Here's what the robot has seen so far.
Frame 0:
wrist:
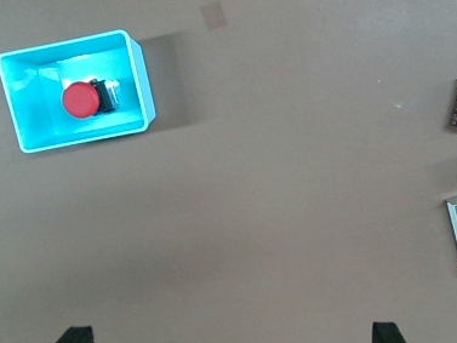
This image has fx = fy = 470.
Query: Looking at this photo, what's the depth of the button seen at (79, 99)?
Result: Close to 19.8 inches.
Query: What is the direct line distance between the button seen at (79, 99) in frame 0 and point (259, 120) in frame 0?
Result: Roughly 8.1 inches in a straight line.
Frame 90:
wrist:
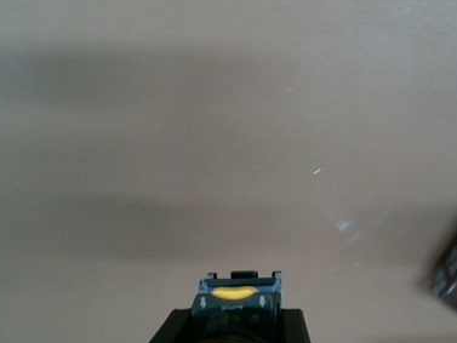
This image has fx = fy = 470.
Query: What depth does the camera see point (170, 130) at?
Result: The camera is 10.8 inches from point (170, 130).
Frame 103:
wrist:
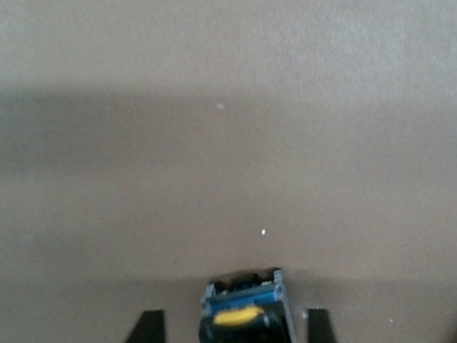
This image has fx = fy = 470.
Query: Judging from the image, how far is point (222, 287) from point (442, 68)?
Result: 4.6 inches
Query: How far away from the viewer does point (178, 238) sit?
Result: Its depth is about 7.2 inches.
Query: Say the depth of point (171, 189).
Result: Roughly 7.1 inches from the viewpoint.
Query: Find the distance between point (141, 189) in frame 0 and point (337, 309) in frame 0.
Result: roughly 11.7 inches
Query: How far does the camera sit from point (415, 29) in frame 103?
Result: Point (415, 29) in frame 103 sits about 6.5 inches away.
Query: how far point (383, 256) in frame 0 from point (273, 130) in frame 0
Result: 8.5 inches
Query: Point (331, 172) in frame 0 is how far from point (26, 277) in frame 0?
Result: Estimated: 16.4 inches.
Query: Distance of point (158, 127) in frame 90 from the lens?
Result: Depth: 10.8 inches.
